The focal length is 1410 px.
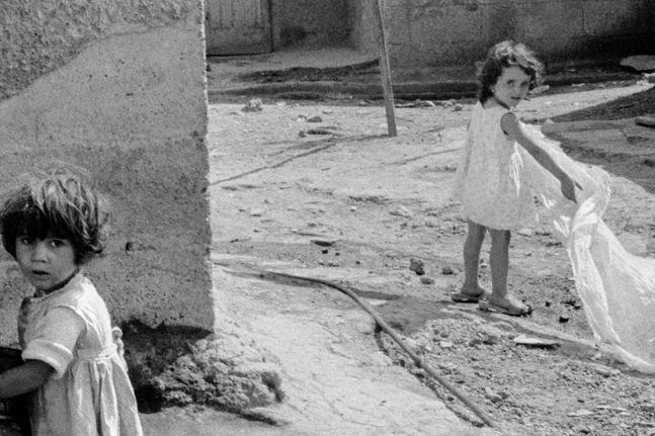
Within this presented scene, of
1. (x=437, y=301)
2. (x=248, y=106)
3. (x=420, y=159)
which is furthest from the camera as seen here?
(x=248, y=106)

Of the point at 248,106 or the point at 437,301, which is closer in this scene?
the point at 437,301

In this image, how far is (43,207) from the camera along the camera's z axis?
3071 millimetres

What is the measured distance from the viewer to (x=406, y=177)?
9717 millimetres

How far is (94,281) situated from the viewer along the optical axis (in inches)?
179

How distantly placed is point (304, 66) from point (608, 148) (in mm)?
6136

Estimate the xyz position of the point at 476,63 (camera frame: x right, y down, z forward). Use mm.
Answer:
(1559, -1621, 14768)

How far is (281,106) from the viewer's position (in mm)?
13641

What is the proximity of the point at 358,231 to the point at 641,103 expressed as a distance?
18.0ft

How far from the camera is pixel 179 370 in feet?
15.0

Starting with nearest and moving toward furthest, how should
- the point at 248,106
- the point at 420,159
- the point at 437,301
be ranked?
1. the point at 437,301
2. the point at 420,159
3. the point at 248,106

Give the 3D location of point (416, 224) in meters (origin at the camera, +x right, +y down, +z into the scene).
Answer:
(0.53, 0.04, 8.32)

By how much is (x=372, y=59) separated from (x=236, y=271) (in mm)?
9607

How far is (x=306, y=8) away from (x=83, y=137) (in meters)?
13.2

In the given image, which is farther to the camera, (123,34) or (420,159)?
(420,159)

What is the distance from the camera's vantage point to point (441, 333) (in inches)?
237

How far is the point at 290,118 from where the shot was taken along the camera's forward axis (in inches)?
506

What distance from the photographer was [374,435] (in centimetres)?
452

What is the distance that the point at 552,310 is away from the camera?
6.56 metres

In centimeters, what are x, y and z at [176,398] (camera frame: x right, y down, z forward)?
(-49, 58, 457)

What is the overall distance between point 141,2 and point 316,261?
3.10 metres

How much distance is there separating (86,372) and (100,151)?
1442 mm

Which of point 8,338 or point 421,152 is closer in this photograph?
point 8,338
